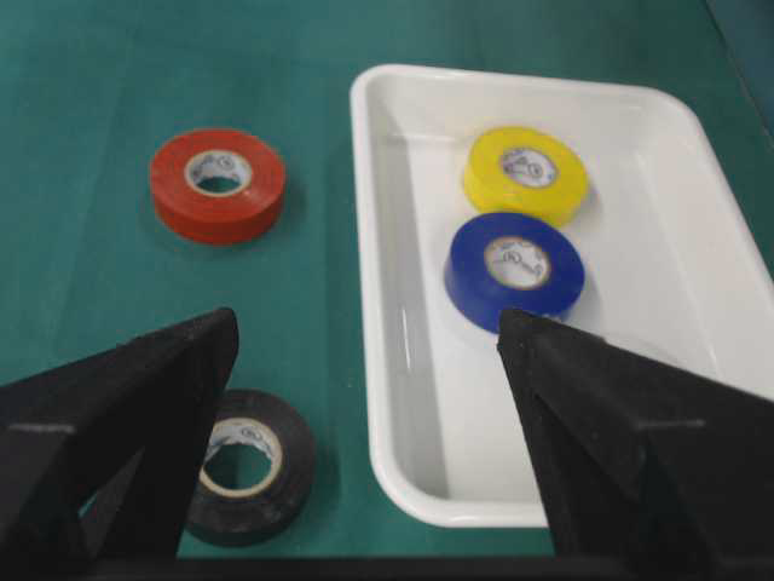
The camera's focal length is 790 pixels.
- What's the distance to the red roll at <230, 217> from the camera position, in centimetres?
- roughly 40.6 cm
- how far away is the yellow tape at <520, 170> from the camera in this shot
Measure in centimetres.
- roughly 47.7 cm
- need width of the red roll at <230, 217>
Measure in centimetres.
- roughly 6.9 cm
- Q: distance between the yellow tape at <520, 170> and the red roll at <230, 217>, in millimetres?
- roughly 181 mm
